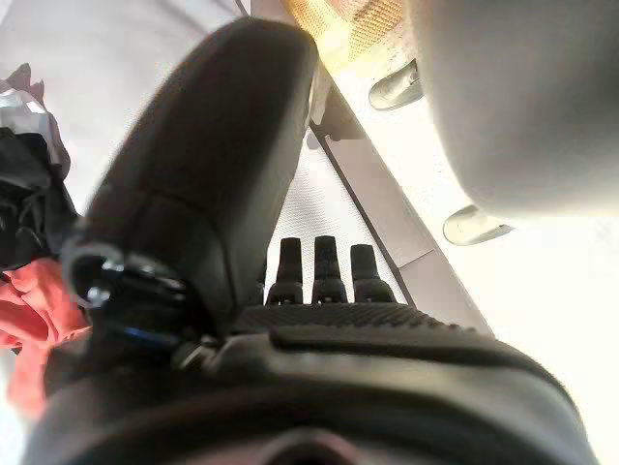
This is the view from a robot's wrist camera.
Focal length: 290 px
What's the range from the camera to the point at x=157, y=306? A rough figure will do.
0.05m

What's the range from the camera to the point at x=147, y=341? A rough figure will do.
0.05m

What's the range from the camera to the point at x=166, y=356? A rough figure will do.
0.05m

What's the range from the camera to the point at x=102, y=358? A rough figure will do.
0.05m

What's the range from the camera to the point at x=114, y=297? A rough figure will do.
0.05m

